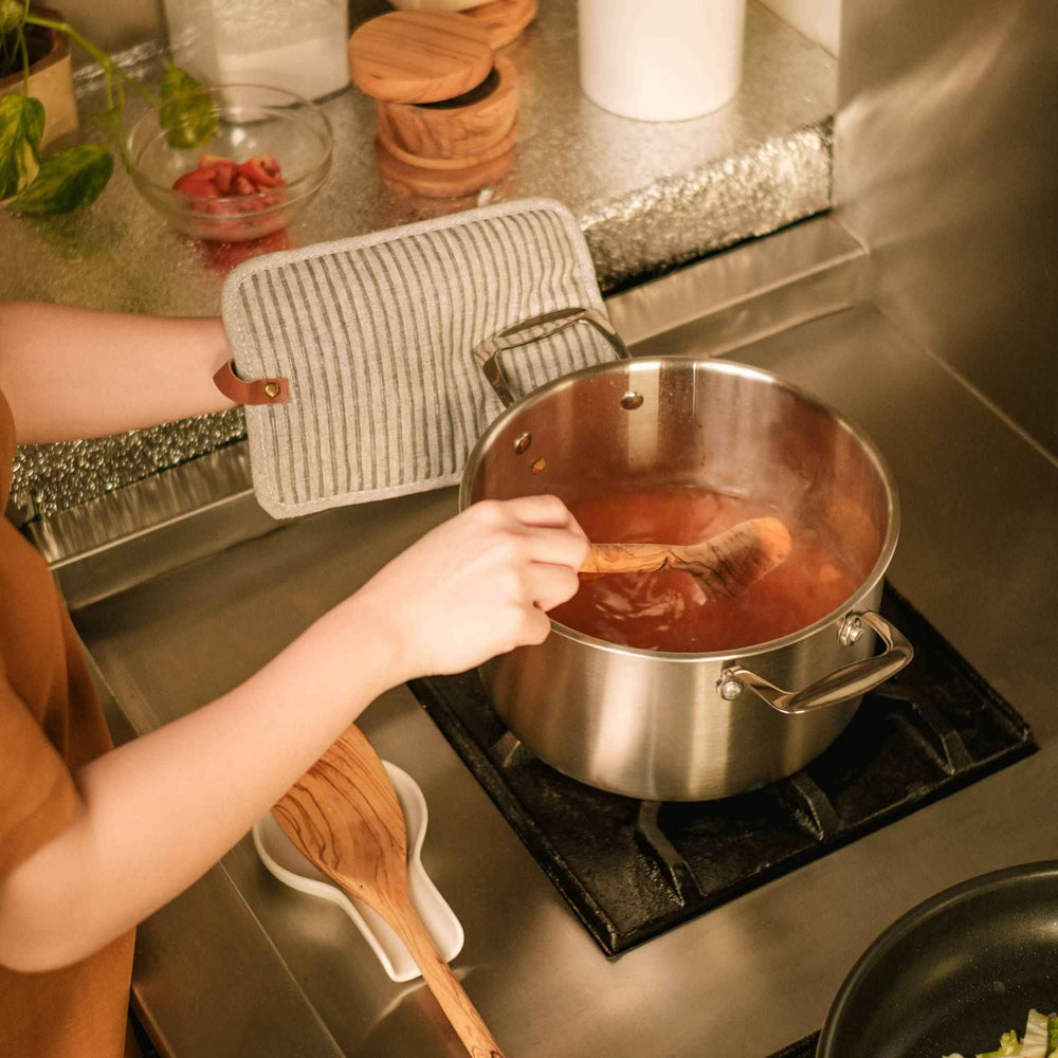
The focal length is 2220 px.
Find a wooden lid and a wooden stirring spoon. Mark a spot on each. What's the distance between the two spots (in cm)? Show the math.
Wooden lid: pixel (419, 56), depth ≈ 146.8 cm
Wooden stirring spoon: pixel (704, 558), depth ≈ 126.2 cm
Gap in the image plane ≈ 37.1 cm
Depth gap = 146.8 − 126.2 = 20.6 cm
Total distance = √(gap in the image plane² + depth gap²) = √(37.1² + 20.6²) = 42.4 cm
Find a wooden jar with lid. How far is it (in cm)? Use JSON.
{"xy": [438, 102], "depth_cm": 149.3}
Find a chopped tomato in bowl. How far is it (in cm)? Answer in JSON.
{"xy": [236, 165], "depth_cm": 148.9}
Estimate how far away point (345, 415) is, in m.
1.324
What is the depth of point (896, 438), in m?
1.462
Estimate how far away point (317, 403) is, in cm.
131.5
